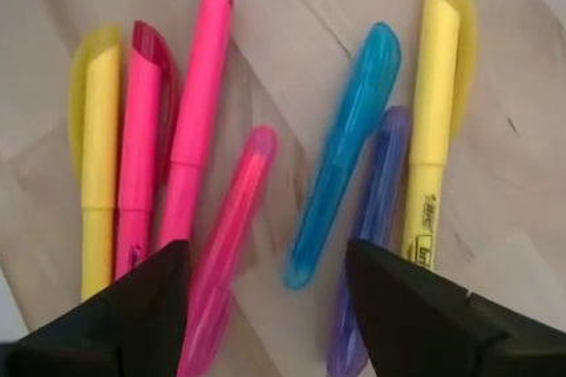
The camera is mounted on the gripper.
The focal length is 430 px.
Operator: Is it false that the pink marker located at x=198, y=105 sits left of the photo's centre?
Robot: No.
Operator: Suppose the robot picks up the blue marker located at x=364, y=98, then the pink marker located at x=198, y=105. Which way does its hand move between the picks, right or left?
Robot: Left.
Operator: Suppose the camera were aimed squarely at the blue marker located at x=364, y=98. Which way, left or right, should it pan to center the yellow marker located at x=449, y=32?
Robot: Right.
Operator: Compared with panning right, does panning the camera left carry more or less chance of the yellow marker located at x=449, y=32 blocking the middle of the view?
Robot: Less.
